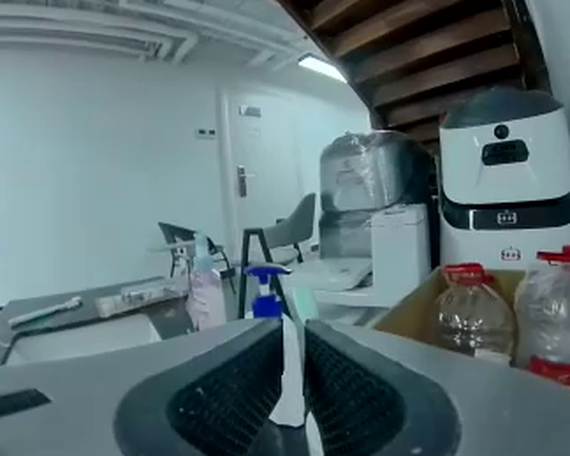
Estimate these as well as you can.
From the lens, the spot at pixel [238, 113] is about 274.5 cm away.
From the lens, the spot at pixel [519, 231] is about 73.9 cm away.
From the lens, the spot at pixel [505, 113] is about 71.2 cm away.
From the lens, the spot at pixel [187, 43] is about 198.3 cm away.
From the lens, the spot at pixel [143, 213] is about 223.5 cm away.
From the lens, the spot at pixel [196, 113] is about 245.9 cm away.
